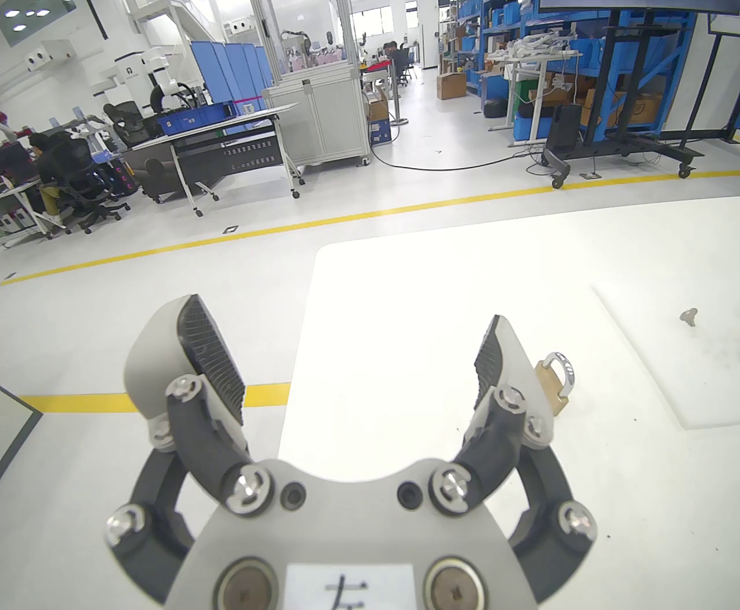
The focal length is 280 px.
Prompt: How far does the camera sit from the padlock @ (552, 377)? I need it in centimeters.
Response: 25.1cm, roughly.

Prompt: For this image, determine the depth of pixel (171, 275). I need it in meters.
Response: It's 2.062m away.

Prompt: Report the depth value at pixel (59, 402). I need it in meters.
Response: It's roughly 1.361m from the lens.

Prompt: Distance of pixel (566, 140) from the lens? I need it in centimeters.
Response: Its depth is about 195.2cm.

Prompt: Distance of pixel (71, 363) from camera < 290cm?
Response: yes

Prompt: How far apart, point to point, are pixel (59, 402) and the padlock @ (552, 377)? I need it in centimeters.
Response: 215.8cm or so.

